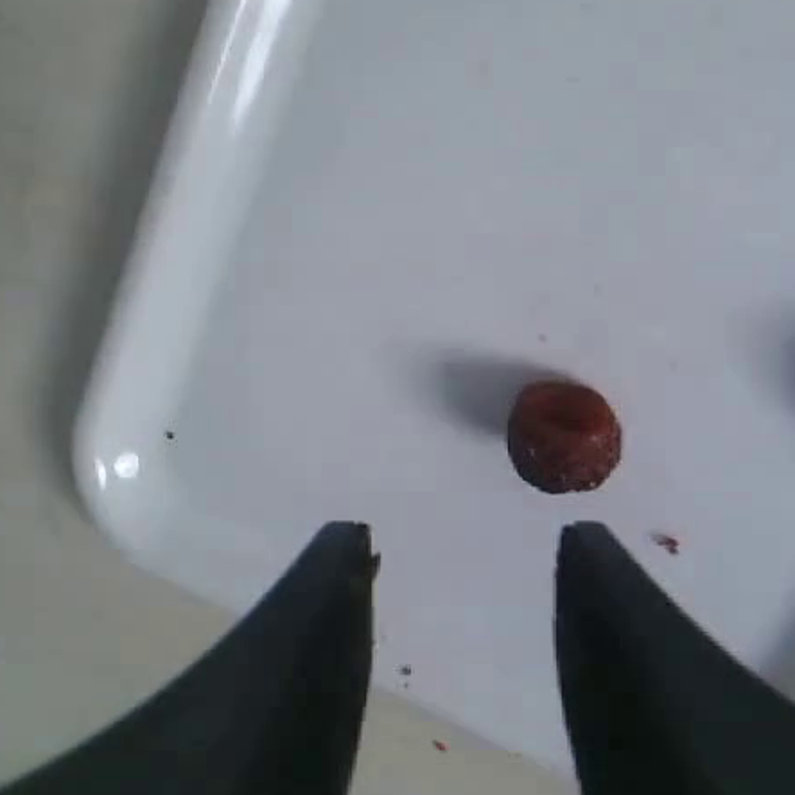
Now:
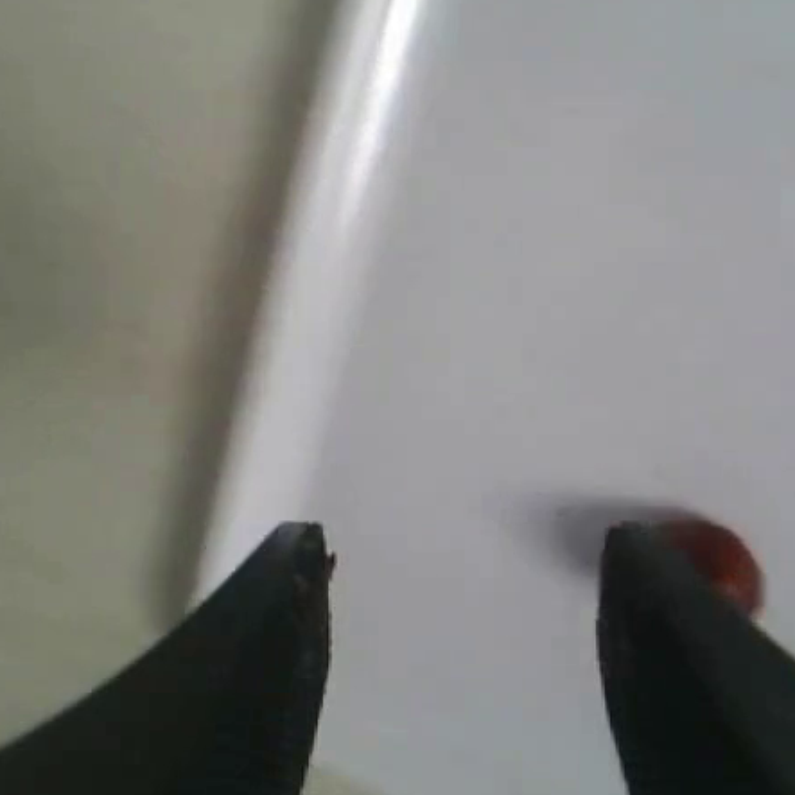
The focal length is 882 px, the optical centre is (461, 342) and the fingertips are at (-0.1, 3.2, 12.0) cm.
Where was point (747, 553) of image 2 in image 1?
[610, 412]
